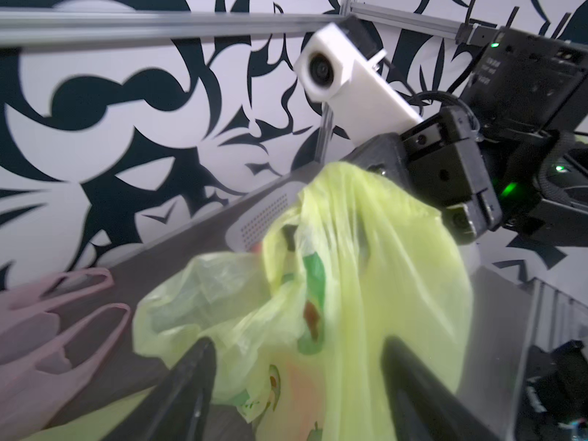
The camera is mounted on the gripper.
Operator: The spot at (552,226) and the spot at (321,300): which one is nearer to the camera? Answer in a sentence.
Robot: Of the two, the spot at (552,226) and the spot at (321,300), the one nearest the camera is the spot at (321,300).
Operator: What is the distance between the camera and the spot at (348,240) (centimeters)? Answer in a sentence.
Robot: The scene depth at the spot at (348,240) is 11.4 cm.
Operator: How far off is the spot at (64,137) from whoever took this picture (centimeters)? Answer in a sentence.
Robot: The spot at (64,137) lies at roughly 40.1 cm from the camera.
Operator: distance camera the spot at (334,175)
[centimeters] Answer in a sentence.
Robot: The distance from the camera to the spot at (334,175) is 12.4 cm.
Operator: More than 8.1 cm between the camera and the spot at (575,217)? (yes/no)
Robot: yes
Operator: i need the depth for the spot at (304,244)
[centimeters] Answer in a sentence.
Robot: Along the camera's viewing axis, the spot at (304,244) is 11.1 cm out.
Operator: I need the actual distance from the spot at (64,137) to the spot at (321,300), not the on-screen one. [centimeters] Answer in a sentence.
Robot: The vector from the spot at (64,137) to the spot at (321,300) has a length of 51.5 cm.
